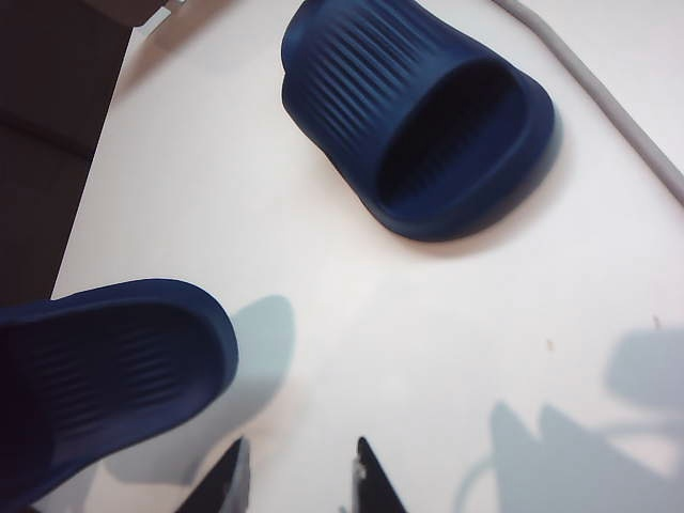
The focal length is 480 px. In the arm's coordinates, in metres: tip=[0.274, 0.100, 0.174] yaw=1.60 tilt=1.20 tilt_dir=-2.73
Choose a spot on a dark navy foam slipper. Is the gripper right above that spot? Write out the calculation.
Dark navy foam slipper: at (110, 366)
Going straight down, the gripper lands at: (587, 486)
Gap right in the image ≈ -0.186 m
Gap up in the image ≈ 0.052 m
Image right, in the arm's axes = (cos(yaw), sin(yaw)) = (cos(1.60), sin(1.60)) = (-0.029, 1.000)
Image up, in the arm's axes = (-sin(yaw), cos(yaw)) = (-1.000, -0.029)
Move = gap right × image right + gap up × image up = -0.186 × (-0.029, 1.000) + 0.052 × (-1.000, -0.029) = (-0.047, -0.188) m
Goal = tip + move = (0.274, 0.100) + (-0.047, -0.188) = (0.227, -0.088) m
Distance to move = √((-0.047)² + (-0.188)²) = 0.194 m
Lined up (within 0.02 m)? 0.194 ≥ 0.02, so no
